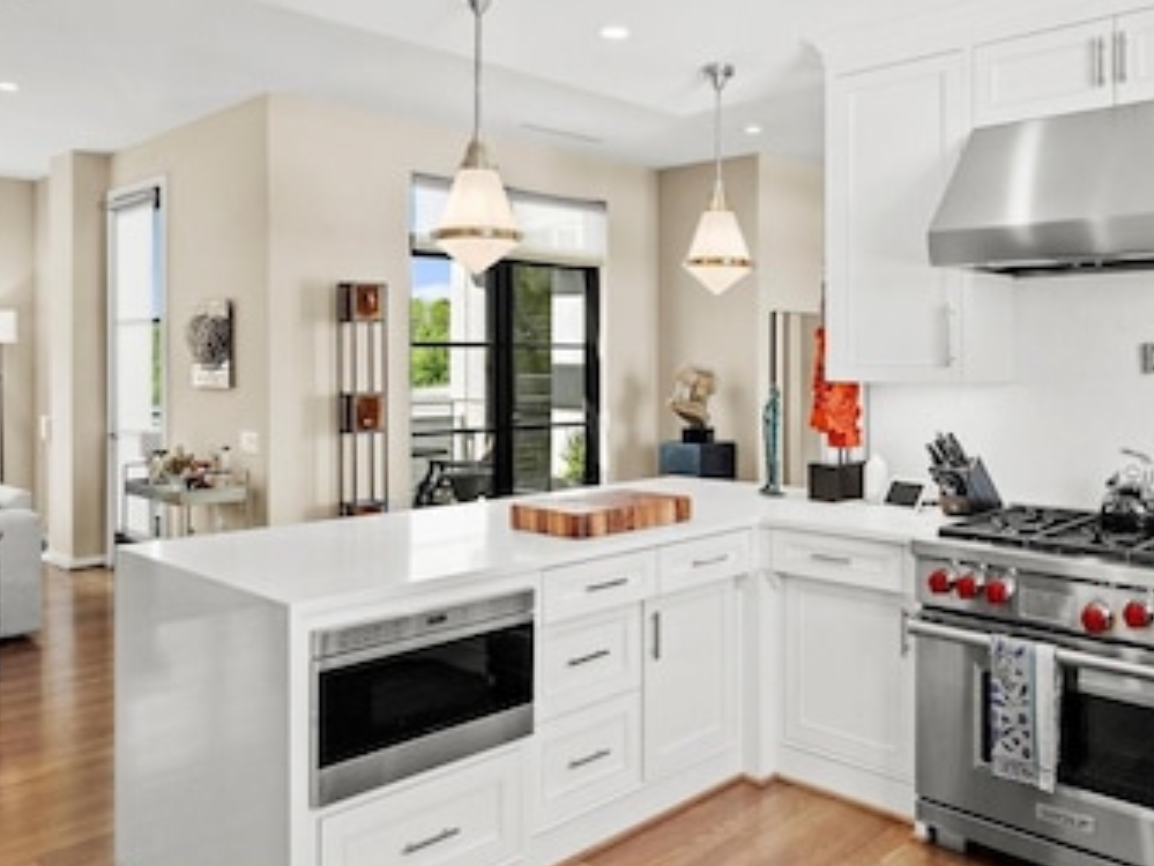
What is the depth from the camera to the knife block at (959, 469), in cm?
356.2
